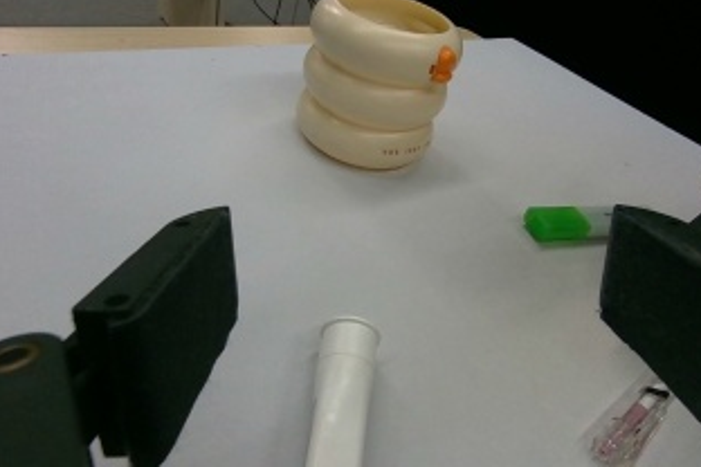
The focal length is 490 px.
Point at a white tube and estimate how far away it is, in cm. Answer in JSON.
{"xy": [342, 391], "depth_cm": 18.4}
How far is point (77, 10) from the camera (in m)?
1.96
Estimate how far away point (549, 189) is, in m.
0.39
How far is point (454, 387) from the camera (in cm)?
22.2
